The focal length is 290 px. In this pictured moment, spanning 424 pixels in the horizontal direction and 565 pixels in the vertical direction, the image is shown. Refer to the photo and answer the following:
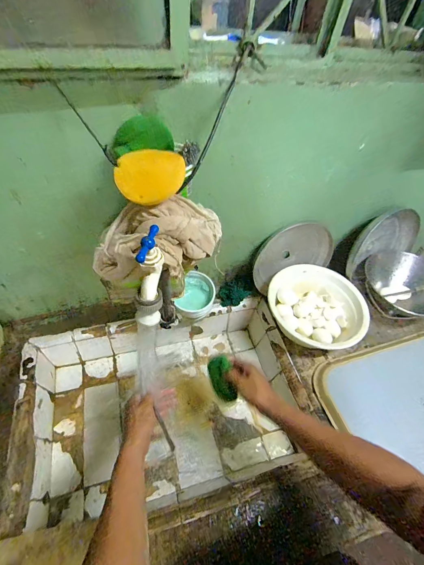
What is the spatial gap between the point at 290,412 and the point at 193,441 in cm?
29.9

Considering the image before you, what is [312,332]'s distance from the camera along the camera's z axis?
756mm

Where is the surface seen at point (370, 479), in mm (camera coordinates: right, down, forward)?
(221, 276, 405)

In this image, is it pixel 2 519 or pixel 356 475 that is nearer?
pixel 356 475

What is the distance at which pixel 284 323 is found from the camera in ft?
2.297

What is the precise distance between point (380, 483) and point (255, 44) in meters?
0.684

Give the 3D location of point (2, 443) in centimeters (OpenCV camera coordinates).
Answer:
(-39.6, 30.5, 54.6)

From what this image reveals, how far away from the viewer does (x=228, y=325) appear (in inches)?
34.45

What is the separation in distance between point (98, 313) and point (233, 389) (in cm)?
40.7

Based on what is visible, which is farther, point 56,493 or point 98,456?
point 98,456

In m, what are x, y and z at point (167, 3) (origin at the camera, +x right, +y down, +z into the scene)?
(-0.050, -0.312, 0.324)

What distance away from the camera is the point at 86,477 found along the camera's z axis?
63.2 centimetres

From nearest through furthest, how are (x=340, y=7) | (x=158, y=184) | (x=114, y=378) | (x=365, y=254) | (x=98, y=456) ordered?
(x=158, y=184) → (x=340, y=7) → (x=98, y=456) → (x=114, y=378) → (x=365, y=254)

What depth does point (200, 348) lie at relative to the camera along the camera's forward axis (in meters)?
0.842

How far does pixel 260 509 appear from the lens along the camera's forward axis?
0.535 meters

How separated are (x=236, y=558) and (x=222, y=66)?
81.1cm

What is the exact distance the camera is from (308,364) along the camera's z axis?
72.3 centimetres

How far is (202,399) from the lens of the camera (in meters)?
0.746

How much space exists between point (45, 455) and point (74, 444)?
0.060 meters

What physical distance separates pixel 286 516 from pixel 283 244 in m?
0.596

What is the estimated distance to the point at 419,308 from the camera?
81.2cm

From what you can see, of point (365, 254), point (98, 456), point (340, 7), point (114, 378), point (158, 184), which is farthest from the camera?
point (365, 254)

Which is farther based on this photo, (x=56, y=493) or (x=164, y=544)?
(x=56, y=493)
